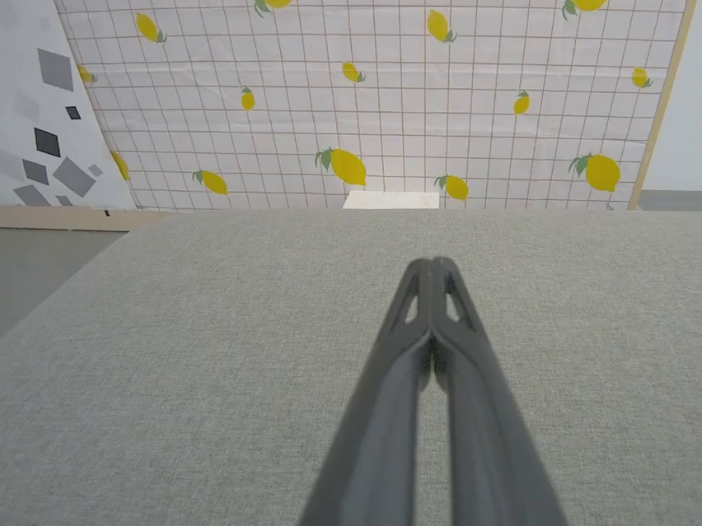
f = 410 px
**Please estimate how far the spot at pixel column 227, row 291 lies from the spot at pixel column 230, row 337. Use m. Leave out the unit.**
0.056

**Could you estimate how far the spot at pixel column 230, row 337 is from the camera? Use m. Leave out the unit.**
0.304

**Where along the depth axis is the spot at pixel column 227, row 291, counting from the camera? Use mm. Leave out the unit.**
350

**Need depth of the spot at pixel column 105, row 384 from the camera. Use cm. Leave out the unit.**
28.9

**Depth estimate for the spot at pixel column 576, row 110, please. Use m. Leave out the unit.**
0.779

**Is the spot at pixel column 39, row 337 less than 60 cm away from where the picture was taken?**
yes

